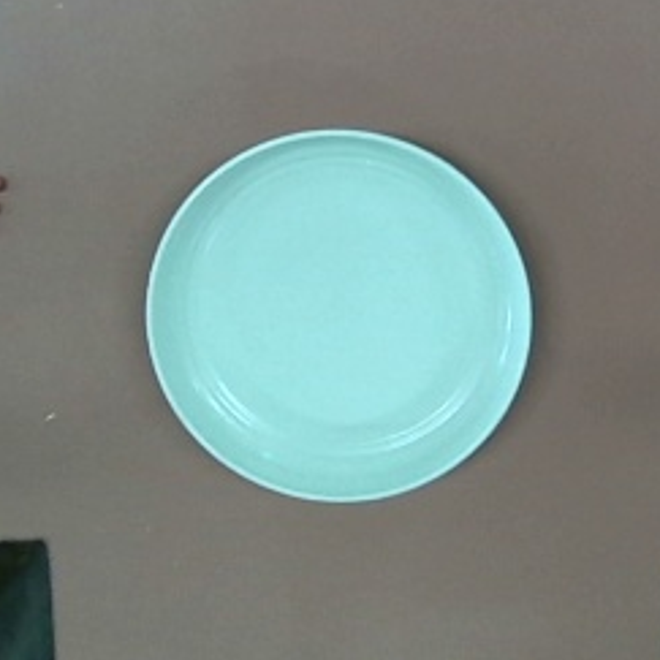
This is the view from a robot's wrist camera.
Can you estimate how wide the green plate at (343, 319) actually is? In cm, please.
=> roughly 20.0cm
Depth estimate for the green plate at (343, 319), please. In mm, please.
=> Looks like 562mm.
